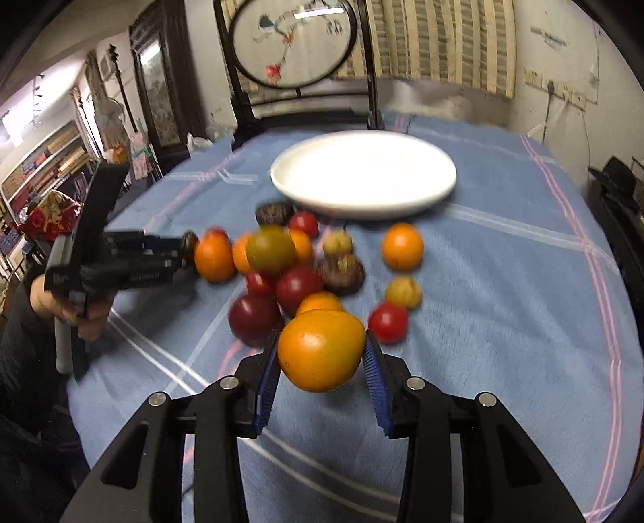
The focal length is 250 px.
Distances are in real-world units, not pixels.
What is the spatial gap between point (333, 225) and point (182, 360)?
20.6 cm

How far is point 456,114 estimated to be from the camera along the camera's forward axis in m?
0.834

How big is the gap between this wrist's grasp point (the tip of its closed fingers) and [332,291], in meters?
0.077

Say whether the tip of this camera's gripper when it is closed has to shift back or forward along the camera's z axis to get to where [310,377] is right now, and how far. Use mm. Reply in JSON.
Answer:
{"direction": "back", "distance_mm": 35}

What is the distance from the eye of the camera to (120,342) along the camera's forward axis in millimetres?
199

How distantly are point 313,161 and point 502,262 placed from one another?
1.044 ft

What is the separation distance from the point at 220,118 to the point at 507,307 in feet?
5.979

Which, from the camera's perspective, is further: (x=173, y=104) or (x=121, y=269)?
(x=173, y=104)

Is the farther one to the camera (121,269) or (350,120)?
(350,120)

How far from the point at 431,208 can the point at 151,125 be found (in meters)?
2.080

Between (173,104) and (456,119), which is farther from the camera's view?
(173,104)

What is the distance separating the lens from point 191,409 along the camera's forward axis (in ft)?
0.210

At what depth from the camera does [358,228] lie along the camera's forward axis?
10.27 inches

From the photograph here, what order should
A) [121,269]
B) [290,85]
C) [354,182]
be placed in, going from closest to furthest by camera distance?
1. [121,269]
2. [354,182]
3. [290,85]

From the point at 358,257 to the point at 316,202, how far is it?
2.86 inches

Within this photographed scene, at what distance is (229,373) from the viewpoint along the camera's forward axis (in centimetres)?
17.1

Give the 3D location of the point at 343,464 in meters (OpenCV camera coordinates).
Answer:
(0.013, 0.118, 0.120)

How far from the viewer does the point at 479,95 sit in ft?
2.320

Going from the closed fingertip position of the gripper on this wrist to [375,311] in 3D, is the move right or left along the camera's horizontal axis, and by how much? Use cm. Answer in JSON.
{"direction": "right", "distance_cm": 3.5}

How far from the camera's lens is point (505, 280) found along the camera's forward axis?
18.9 centimetres

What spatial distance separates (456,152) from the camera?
0.389 metres

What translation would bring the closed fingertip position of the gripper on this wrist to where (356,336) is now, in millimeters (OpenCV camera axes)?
(13, -10, -27)

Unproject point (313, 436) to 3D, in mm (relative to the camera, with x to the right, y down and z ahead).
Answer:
(-6, 105, 135)

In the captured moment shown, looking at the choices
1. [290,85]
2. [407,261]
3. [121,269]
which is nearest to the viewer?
[121,269]

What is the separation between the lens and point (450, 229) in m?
0.246

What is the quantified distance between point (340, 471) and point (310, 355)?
0.308 ft

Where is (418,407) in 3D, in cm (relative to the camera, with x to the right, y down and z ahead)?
(2.9, 4.0, 6.3)
